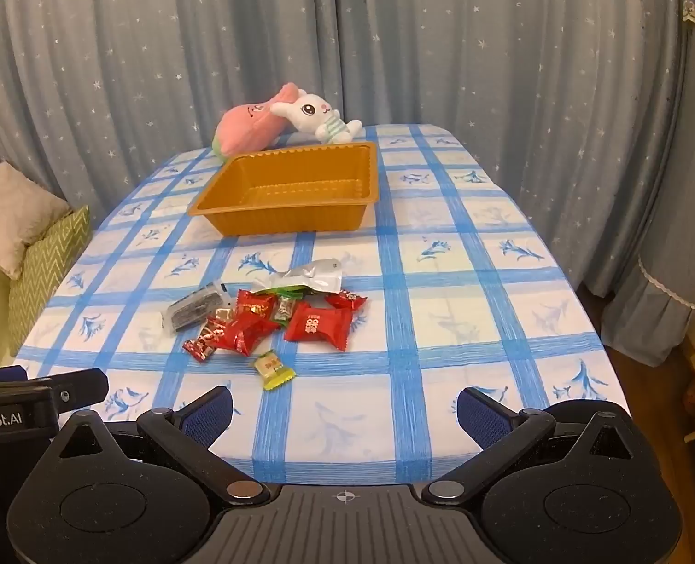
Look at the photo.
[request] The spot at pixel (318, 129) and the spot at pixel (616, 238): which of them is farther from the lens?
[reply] the spot at pixel (616, 238)
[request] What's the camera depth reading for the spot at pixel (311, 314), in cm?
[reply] approximately 33.5cm
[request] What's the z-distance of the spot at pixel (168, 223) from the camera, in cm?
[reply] approximately 56.7cm
